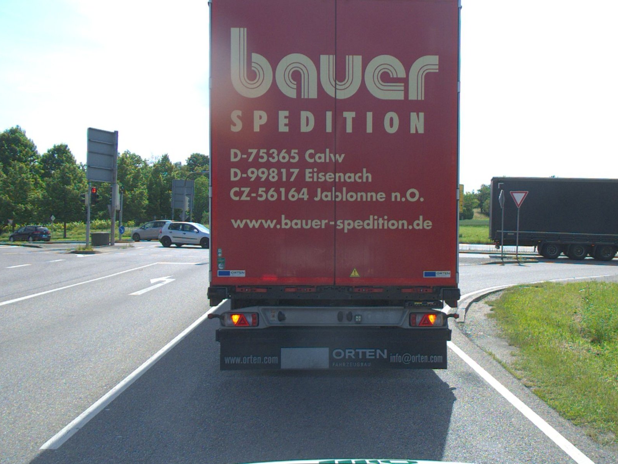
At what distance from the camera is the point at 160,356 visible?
7.40 meters

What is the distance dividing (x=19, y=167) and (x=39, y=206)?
6340 millimetres

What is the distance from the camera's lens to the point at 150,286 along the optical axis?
50.5ft

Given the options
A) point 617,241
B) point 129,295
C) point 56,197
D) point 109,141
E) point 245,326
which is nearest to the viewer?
point 245,326

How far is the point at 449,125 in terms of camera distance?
6261 mm

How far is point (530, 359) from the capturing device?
24.6 feet

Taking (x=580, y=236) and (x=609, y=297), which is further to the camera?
(x=580, y=236)

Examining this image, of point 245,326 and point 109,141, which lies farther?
point 109,141

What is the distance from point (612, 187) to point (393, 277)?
28.4 meters

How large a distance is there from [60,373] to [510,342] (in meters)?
5.94

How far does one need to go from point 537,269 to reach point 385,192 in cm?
2003

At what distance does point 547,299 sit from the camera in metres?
14.4

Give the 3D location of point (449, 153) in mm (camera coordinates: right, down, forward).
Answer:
(1424, -756, 6269)

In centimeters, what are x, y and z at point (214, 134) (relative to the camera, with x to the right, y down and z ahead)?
(-92, -91, 611)

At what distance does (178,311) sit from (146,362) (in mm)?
4171

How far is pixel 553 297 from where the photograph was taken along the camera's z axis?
48.4 ft

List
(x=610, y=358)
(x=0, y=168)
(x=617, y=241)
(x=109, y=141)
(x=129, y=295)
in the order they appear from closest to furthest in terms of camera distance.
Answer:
(x=610, y=358), (x=129, y=295), (x=617, y=241), (x=109, y=141), (x=0, y=168)

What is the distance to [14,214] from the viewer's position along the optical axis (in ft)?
239

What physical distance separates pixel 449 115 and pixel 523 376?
109 inches

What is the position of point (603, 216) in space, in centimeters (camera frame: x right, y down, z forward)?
(1488, -74, 3090)

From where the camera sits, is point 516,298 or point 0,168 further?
point 0,168

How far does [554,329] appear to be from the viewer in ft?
31.9

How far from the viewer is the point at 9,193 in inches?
2892
